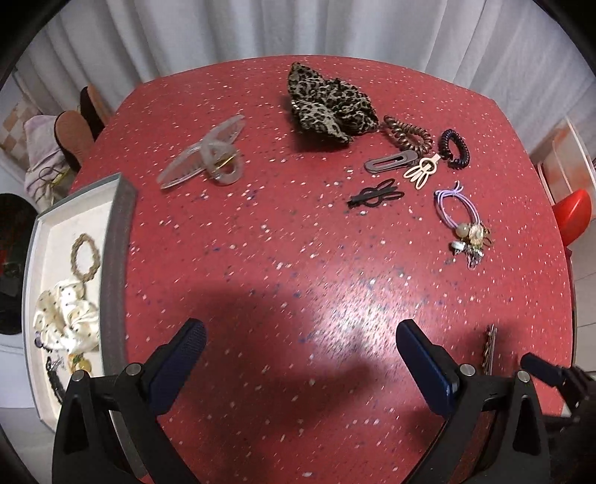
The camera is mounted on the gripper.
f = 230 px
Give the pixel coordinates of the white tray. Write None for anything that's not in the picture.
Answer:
column 119, row 231
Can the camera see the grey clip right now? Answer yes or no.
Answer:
yes
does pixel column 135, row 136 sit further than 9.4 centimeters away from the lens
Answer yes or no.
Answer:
yes
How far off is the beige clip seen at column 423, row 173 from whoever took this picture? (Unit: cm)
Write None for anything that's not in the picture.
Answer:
19 centimeters
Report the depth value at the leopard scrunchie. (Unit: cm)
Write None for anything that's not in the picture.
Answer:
18 centimeters
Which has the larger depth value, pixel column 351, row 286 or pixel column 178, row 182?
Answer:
pixel column 178, row 182
